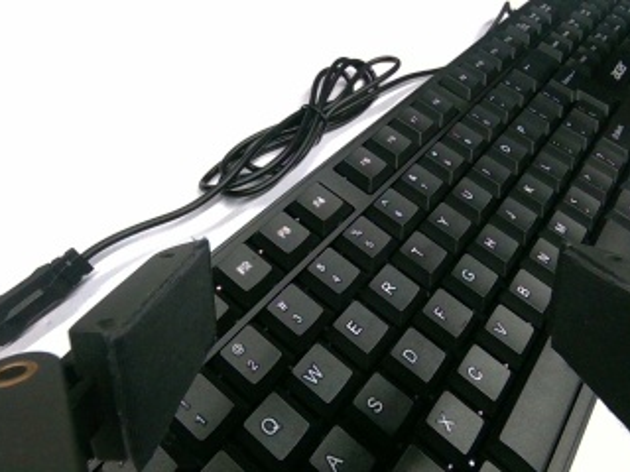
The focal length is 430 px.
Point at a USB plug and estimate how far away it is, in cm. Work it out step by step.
Position in the image: (8, 313)
Opposite edges: (4, 294), (27, 328)
Size in pixels = √((27 - 4)² + (328 - 294)²) = 41 px
Actual size ≈ 1.3 cm
Depth = focal length × actual size / size in pixels = 430 × 1.3 / 41 = 13.6 cm
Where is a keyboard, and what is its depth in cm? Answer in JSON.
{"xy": [382, 368], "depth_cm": 13.3}
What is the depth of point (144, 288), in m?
0.074
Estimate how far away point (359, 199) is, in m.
0.168
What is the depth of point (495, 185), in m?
0.181
